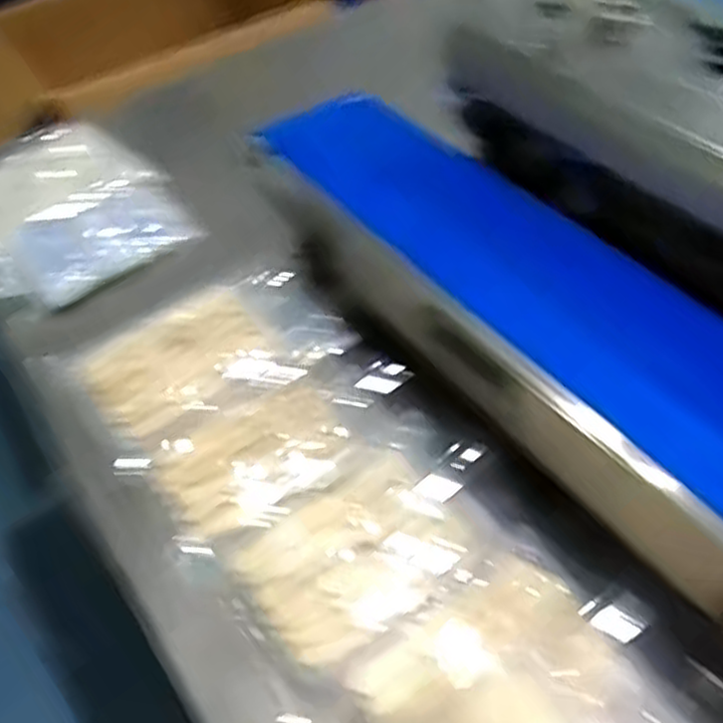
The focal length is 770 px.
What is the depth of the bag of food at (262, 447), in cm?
68.3
